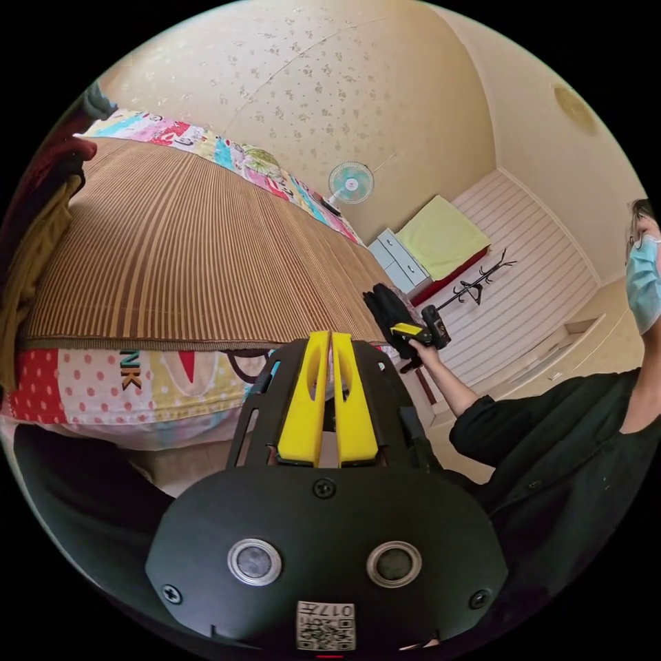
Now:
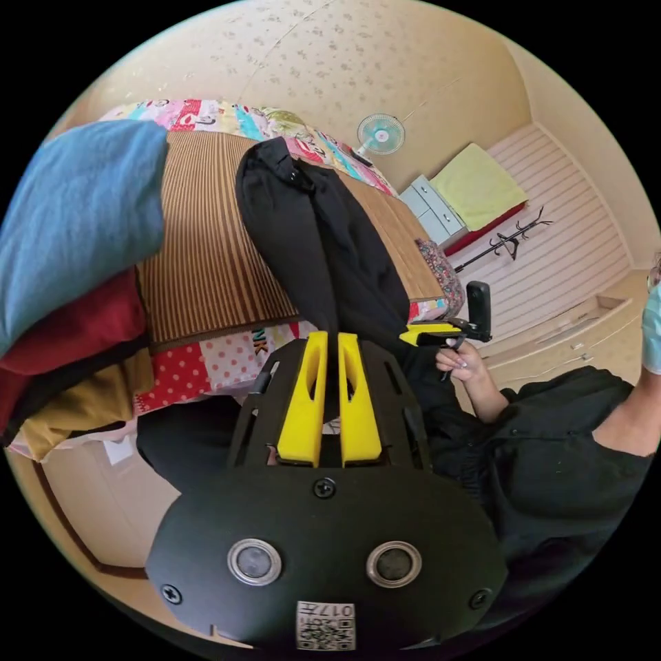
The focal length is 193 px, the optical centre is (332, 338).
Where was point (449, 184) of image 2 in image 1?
[414, 237]
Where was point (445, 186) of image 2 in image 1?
[410, 239]
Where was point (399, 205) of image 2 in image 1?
[363, 251]
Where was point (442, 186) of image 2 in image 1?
[407, 238]
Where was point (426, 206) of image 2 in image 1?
[391, 258]
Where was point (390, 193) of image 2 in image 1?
[355, 241]
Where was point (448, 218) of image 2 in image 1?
[412, 269]
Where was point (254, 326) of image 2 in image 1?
[126, 345]
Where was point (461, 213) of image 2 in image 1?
[425, 263]
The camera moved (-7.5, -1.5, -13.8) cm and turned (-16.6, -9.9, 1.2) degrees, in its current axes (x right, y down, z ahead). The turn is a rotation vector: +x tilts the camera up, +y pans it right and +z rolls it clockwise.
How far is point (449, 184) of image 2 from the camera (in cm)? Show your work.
Same point in image 1: (414, 237)
Lens distortion: too large to triangulate
Estimated depth ≈ 174.9 cm
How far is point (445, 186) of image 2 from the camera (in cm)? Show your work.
Same point in image 1: (410, 239)
Lens distortion: too large to triangulate
Estimated depth ≈ 178.9 cm
